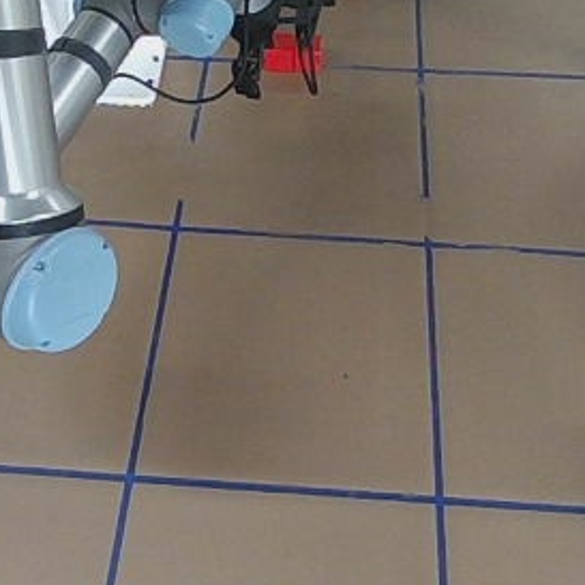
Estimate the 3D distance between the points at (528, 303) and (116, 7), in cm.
71.2
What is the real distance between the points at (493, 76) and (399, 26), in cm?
21.2
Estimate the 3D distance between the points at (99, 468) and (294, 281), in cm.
38.7
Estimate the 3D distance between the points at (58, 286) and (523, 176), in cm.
88.4
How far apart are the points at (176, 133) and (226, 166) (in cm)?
11.5
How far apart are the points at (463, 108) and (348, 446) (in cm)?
67.2
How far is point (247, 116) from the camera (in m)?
1.40
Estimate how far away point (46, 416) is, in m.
1.07
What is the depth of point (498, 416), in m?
1.07
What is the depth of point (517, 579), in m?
0.95
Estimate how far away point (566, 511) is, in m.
1.00
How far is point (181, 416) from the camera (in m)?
1.07
